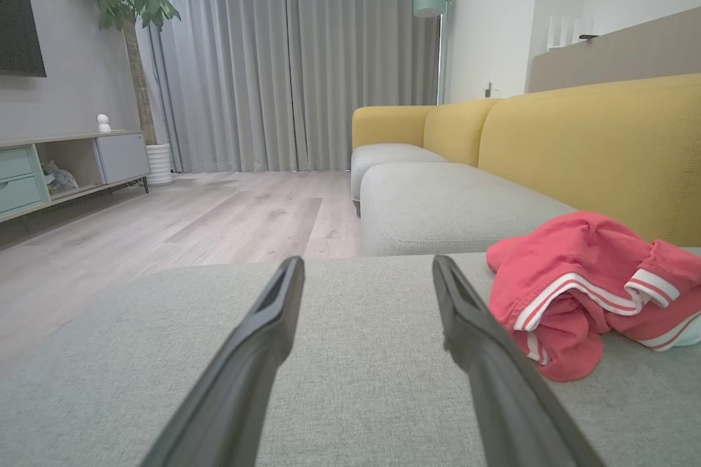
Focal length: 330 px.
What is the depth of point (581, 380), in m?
0.25
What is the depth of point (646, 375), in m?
0.25
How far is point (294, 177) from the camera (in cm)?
326.9
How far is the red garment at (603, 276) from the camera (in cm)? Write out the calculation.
Actual size ≈ 10.6 cm
Endpoints: (582, 211), (621, 332)
Apparent size = √((621 − 582)² + (332 − 211)²) = 127 px
Distance = focal length × actual size ÷ apparent size = 330 × 10.6 ÷ 127 = 27.5 cm
